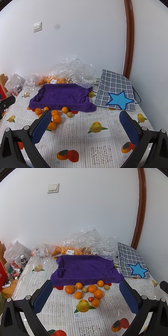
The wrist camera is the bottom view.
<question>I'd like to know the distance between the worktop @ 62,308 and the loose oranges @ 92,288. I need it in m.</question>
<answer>0.16 meters.</answer>
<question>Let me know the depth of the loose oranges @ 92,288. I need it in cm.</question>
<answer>32 centimeters.</answer>
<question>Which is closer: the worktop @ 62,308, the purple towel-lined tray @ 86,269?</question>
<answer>The worktop.</answer>
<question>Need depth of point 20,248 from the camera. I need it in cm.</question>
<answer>49 centimeters.</answer>
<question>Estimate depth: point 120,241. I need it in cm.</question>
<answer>74 centimeters.</answer>
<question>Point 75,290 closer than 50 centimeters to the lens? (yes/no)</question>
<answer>Yes.</answer>
